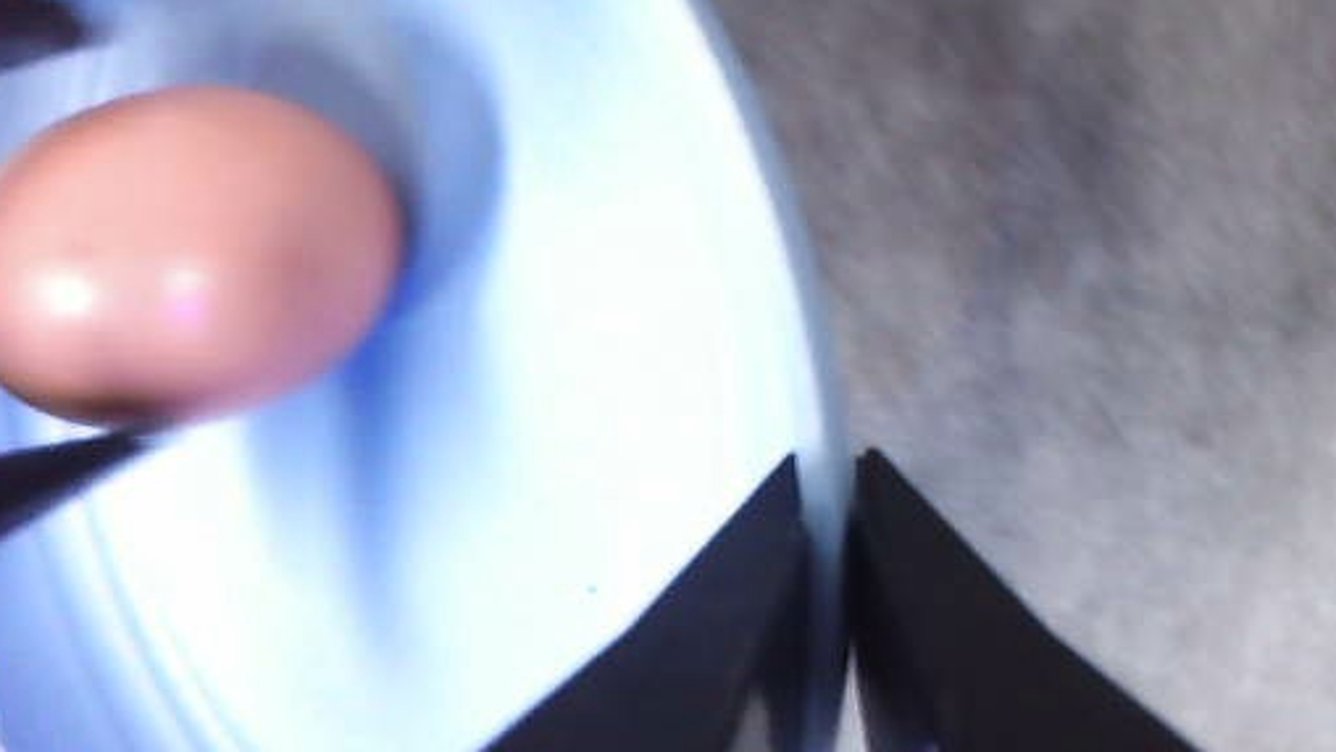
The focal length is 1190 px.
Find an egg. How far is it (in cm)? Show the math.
Position in the image: (185, 251)
Edge pixels: (185, 88), (185, 416)
Apparent size = 416 - 88 = 328 px
Real size: about 4.4 cm
Distance from the camera = focal length * real size / apparent size = 1190 * 4.4 / 328 = 16.0 cm
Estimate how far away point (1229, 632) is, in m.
0.176
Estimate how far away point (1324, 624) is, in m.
0.168
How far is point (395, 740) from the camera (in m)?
0.170
